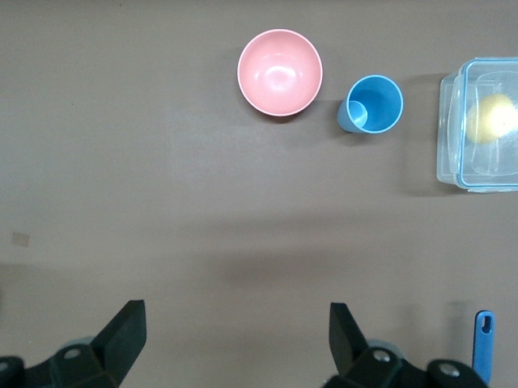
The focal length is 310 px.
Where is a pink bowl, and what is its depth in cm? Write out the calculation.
Position in the image: (279, 66)
Endpoints: (249, 42), (310, 102)
Apparent span = √((310 - 249)² + (102 - 42)²) = 86 px
Real span ≈ 13.7 cm
Depth = focal length × real span / apparent span = 310 × 13.7 / 86 = 49.4 cm
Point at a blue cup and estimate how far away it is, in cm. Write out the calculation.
Position in the image: (371, 109)
Endpoints: (370, 75), (370, 132)
Apparent span = 132 - 75 = 57 px
Real span ≈ 9.2 cm
Depth = focal length × real span / apparent span = 310 × 9.2 / 57 = 50.0 cm
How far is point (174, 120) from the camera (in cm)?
55.1
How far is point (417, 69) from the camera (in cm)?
55.4
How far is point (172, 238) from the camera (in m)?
0.567
